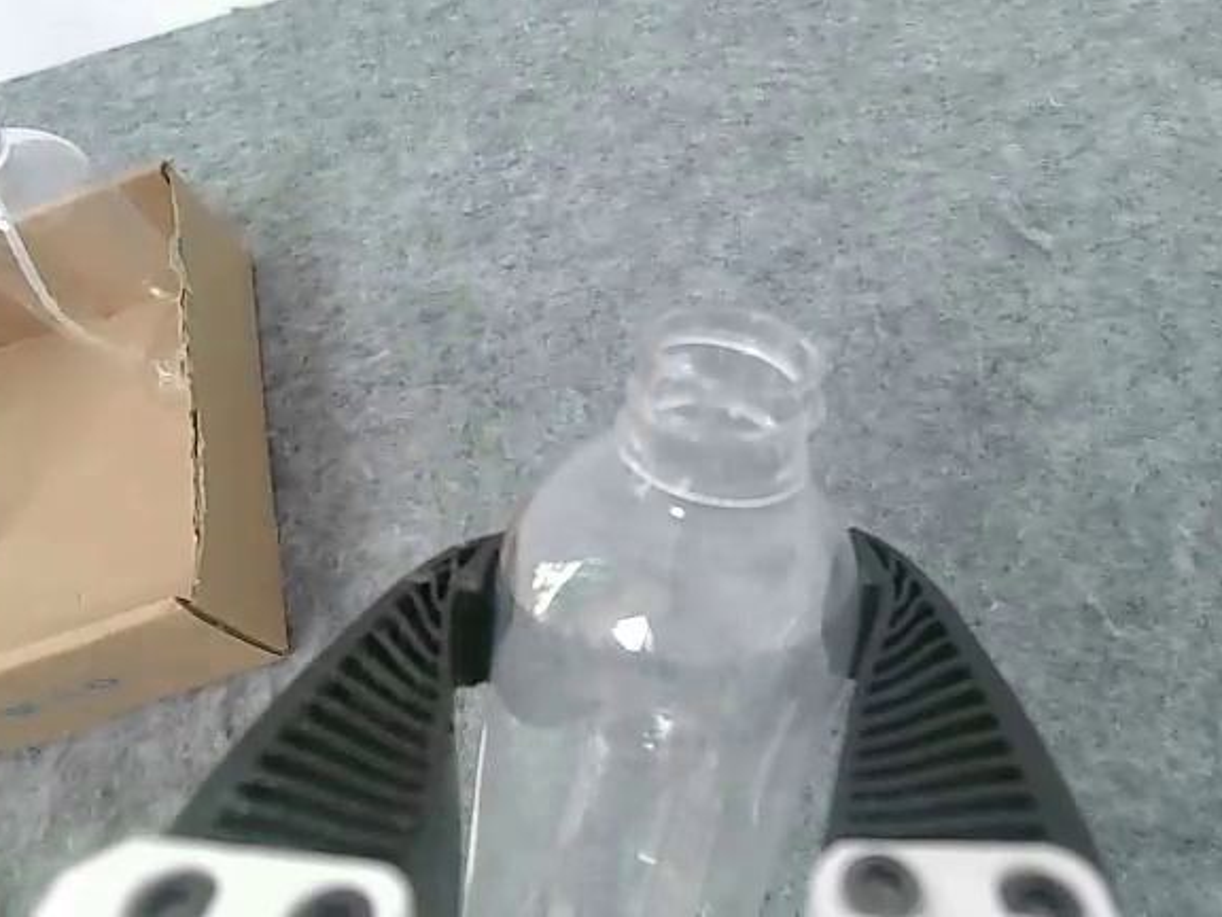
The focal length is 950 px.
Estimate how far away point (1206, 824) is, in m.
0.226
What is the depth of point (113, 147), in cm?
41.8
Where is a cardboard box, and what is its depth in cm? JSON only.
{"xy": [126, 578], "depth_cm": 30.3}
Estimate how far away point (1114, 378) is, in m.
0.290
